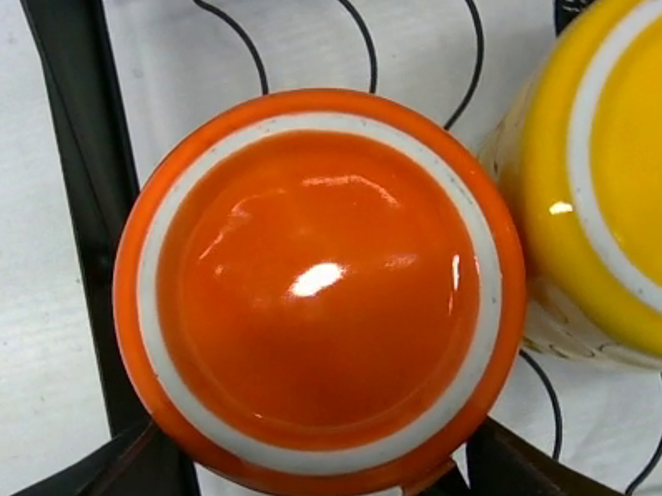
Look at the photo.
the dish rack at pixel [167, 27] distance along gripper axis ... 16.0 centimetres.
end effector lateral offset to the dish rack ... 5.7 centimetres left.
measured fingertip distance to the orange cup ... 4.0 centimetres.
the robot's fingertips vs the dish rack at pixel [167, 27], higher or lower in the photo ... Lower.
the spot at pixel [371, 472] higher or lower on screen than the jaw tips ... Lower.
